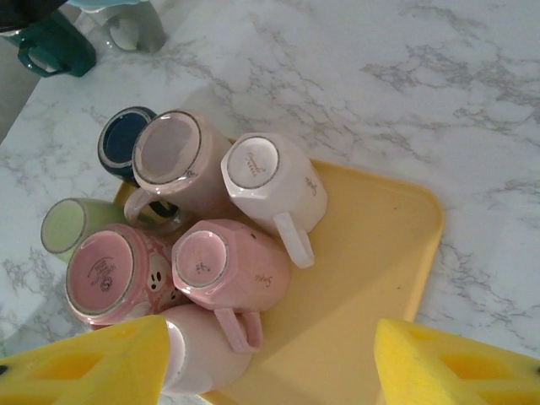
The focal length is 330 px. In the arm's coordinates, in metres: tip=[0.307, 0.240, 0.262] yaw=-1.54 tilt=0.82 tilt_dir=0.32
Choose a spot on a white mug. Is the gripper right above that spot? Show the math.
White mug: at (272, 181)
Where the gripper would land: (350, 328)
Gap right in the image: about -0.042 m
Gap up in the image: about 0.107 m
Image right, in the arm's axes = (cos(yaw), sin(yaw)) = (cos(-1.54), sin(-1.54)) = (0.031, -1.000)
Image up, in the arm's axes = (-sin(yaw), cos(yaw)) = (1.000, 0.031)
Move = gap right * image right + gap up * image up = -0.042 * (0.031, -1.000) + 0.107 * (1.000, 0.031) = (0.106, 0.045) m
Goal = tip + move = (0.307, 0.240) + (0.106, 0.045) = (0.413, 0.285) m
Length of the move = sqrt(0.106^2 + 0.045^2) = 0.115 m
Lined up (within 0.02 m)? 0.115 >= 0.02, so no
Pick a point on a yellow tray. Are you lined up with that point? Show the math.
Yellow tray: at (375, 240)
Where the gripper would land: (350, 328)
Gap right in the image: about 0.031 m
Gap up in the image: about 0.082 m
Image right, in the arm's axes = (cos(yaw), sin(yaw)) = (cos(-1.54), sin(-1.54)) = (0.031, -1.000)
Image up, in the arm's axes = (-sin(yaw), cos(yaw)) = (1.000, 0.031)
Move = gap right * image right + gap up * image up = 0.031 * (0.031, -1.000) + 0.082 * (1.000, 0.031) = (0.083, -0.028) m
Goal = tip + move = (0.307, 0.240) + (0.083, -0.028) = (0.390, 0.212) m
Length of the move = sqrt(0.083^2 + (-0.028)^2) = 0.088 m
Lined up (within 0.02 m)? 0.088 >= 0.02, so no
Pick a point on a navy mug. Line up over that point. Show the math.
Navy mug: at (121, 132)
Where the gripper would land: (350, 328)
Gap right in the image: about -0.225 m
Gap up in the image: about 0.202 m
Image right, in the arm's axes = (cos(yaw), sin(yaw)) = (cos(-1.54), sin(-1.54)) = (0.031, -1.000)
Image up, in the arm's axes = (-sin(yaw), cos(yaw)) = (1.000, 0.031)
Move = gap right * image right + gap up * image up = -0.225 * (0.031, -1.000) + 0.202 * (1.000, 0.031) = (0.195, 0.231) m
Goal = tip + move = (0.307, 0.240) + (0.195, 0.231) = (0.502, 0.471) m
Length of the move = sqrt(0.195^2 + 0.231^2) = 0.302 m
Already lined up (within 0.02 m)? 0.302 >= 0.02, so no
